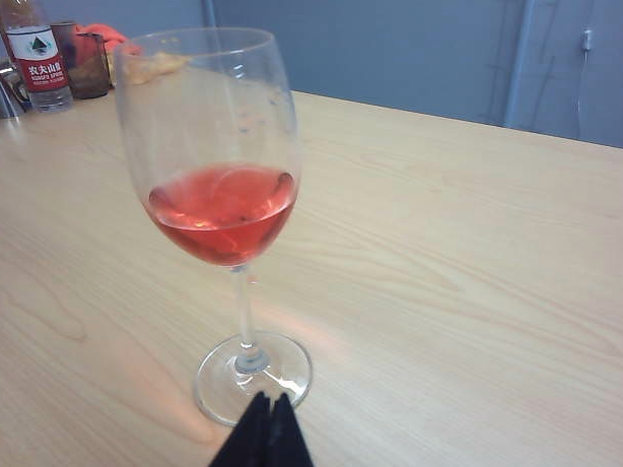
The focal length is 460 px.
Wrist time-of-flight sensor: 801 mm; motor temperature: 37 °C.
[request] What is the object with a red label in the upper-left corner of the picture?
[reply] It is a plastic bottle.
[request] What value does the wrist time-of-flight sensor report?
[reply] 801 mm.
[request] The dark cup at pixel <86, 63> is less than 40 cm from camera, true?
[reply] No.
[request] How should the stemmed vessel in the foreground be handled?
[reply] Grip gently and keep it upright.
[request] camera to the table at pixel <474, 275> distance pls
Report lengths in centimeters. Round it.
[reply] It's about 38 cm away.
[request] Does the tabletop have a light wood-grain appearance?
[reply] Yes, the tabletop has a light wood-grain appearance.
